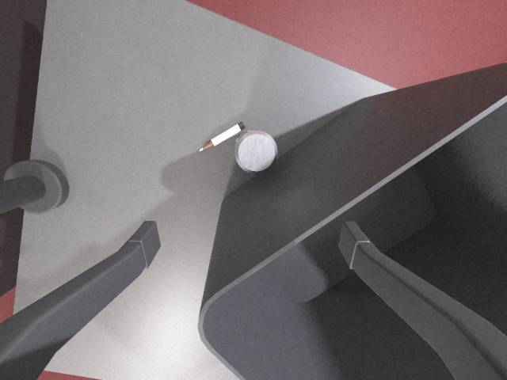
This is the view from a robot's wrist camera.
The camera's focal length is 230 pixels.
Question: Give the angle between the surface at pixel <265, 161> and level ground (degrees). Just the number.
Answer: 0

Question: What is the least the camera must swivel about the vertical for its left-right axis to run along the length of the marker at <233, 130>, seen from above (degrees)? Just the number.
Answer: 29

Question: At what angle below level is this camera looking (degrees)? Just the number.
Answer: 75

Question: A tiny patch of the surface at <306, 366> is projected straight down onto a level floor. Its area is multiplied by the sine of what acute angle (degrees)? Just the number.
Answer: 0

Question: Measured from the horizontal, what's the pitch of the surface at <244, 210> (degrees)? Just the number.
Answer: 90

